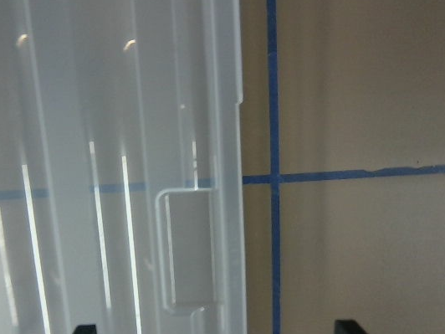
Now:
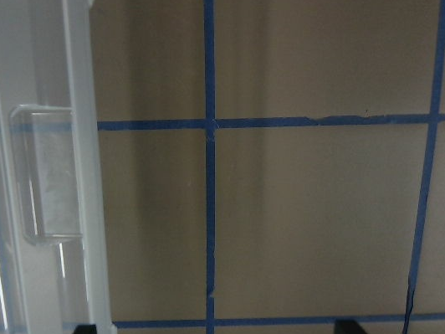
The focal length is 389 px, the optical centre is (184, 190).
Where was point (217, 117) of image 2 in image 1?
[281, 172]
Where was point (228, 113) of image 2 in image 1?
[292, 168]
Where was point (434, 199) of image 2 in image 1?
out of view
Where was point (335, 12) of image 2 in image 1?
[387, 75]
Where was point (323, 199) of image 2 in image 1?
[380, 244]
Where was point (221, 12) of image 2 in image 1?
[284, 79]
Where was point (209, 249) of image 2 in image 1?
[275, 296]
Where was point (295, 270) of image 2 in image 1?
[356, 312]
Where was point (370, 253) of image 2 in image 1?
[424, 292]
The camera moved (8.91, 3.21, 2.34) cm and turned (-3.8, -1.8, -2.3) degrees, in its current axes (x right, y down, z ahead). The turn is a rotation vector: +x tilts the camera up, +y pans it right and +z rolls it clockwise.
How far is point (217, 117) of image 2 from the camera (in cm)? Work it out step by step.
Same point in image 1: (281, 172)
Lens distortion: small
With the camera's turn undone = (281, 172) rotated by (3.8, 1.8, 2.3) degrees = (296, 150)
Parallax in x = 296 - 217 = 79 px
Pixels from centre = 296 - 184 = 112 px
Depth = (focal length * move right - pixels from centre * move ahead) / parallax = (389 * 8.91 - 112 * 2.34) / 79 = (3465.99 - 262.08) / 79 = 3203.91 / 79 = 40.6 cm
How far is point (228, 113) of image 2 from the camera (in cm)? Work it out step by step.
Same point in image 1: (292, 168)
Lens distortion: small
With the camera's turn undone = (292, 168) rotated by (3.8, 1.8, 2.3) degrees = (307, 146)
Parallax in x = 307 - 228 = 79 px
Pixels from centre = 307 - 184 = 123 px
Depth = (focal length * move right - pixels from centre * move ahead) / parallax = (389 * 8.91 - 123 * 2.34) / 79 = (3465.99 - 287.82) / 79 = 3178.17 / 79 = 40.2 cm
